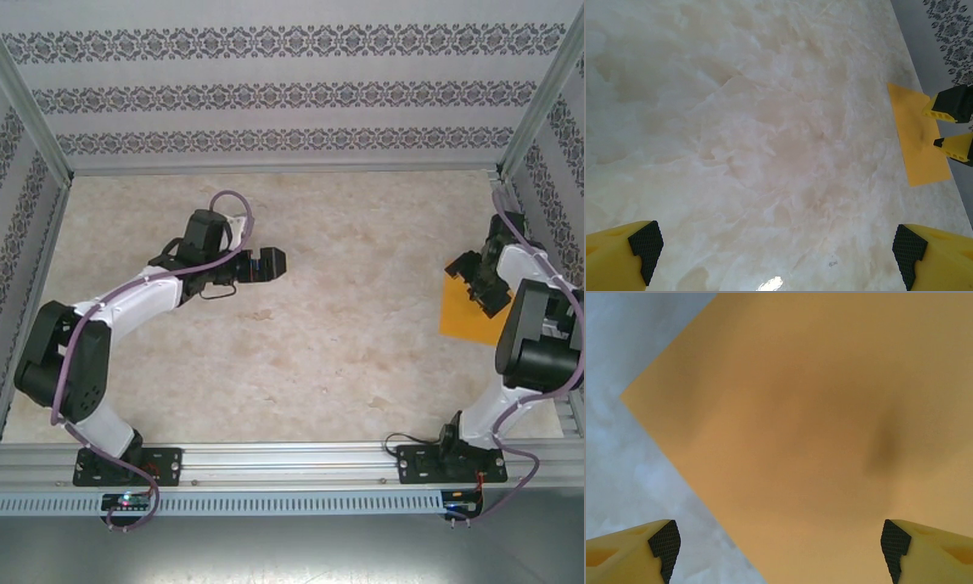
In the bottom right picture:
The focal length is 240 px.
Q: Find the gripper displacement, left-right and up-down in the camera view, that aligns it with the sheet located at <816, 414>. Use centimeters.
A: right: 1.7 centimeters / up: 3.4 centimeters
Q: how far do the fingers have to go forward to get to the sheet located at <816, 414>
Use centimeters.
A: 3.9 centimeters
